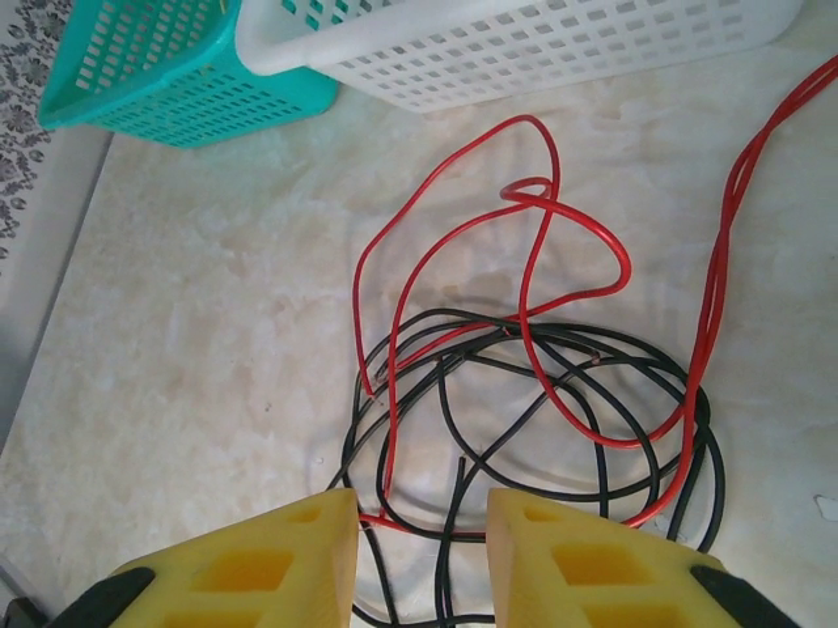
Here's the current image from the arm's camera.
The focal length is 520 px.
1. What's the depth to the teal basket at (152,71)?
29.9 centimetres.
2. Gripper-to-white basket at (426,55) alignment offset, please.
0.3 centimetres right, 7.9 centimetres up.
3. How far does the hand need to go straight ahead to be even with the white basket at (426,55)?
18.9 centimetres.
4. left or right to line up w/ the teal basket at (152,71)?
Left.
